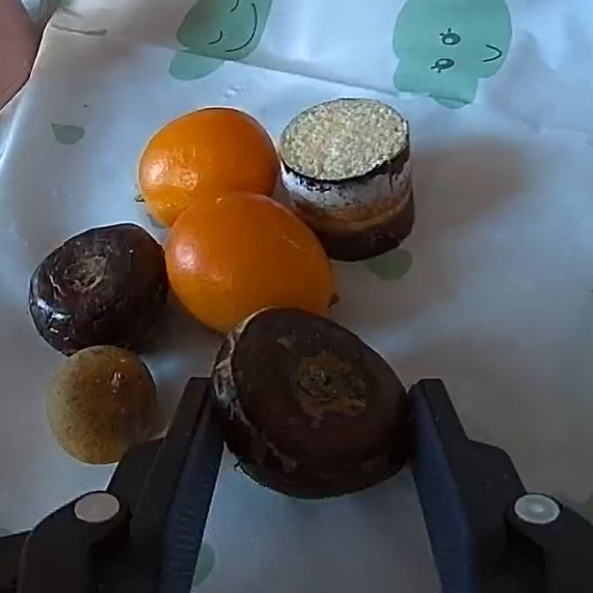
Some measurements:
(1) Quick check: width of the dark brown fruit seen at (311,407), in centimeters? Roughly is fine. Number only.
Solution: 3
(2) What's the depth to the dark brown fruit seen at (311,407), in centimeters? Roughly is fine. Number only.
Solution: 11
